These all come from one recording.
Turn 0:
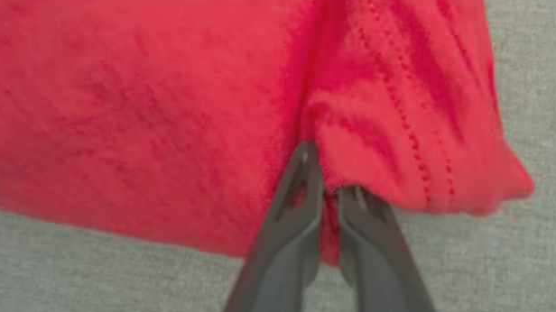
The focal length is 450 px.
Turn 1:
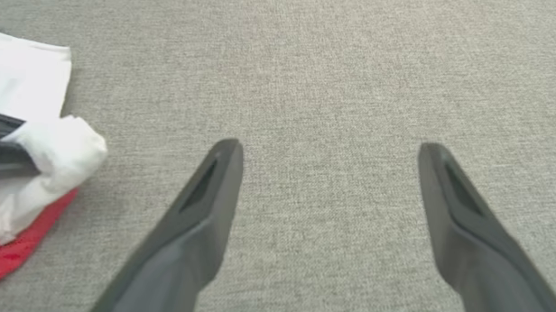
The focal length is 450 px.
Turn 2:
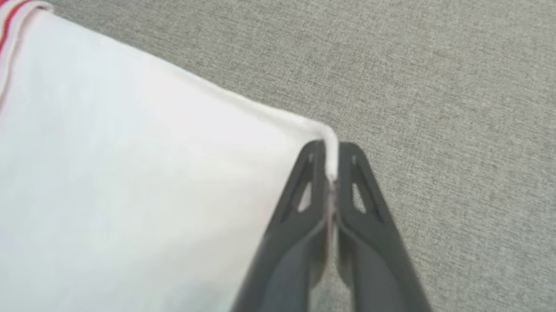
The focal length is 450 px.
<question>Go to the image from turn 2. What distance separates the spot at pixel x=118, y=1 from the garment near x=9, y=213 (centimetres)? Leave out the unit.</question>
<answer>10.4</answer>
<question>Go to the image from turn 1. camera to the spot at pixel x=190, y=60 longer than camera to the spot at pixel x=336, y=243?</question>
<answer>yep</answer>
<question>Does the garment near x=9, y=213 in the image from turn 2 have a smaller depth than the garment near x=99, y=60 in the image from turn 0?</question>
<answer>nope</answer>
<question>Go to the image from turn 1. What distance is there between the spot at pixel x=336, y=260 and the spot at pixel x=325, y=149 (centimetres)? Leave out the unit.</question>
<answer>5.1</answer>
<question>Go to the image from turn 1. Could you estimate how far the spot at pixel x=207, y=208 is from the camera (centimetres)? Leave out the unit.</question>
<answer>8.7</answer>
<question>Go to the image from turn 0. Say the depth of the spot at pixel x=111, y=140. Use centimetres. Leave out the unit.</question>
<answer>12.9</answer>
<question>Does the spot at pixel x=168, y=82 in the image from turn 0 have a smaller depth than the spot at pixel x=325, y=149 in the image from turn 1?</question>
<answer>yep</answer>
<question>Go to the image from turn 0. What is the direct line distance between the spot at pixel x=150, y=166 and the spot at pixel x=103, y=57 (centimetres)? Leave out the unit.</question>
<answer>3.3</answer>
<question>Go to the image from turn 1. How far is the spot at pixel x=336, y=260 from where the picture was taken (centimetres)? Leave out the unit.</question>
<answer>16.1</answer>
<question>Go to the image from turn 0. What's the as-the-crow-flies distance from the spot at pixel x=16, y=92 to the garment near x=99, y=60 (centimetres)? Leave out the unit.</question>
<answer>2.6</answer>
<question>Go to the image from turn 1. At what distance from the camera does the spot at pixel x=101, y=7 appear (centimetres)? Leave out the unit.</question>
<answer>27.8</answer>
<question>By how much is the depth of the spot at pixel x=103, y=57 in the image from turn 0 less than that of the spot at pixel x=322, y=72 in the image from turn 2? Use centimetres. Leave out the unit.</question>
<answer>7.3</answer>
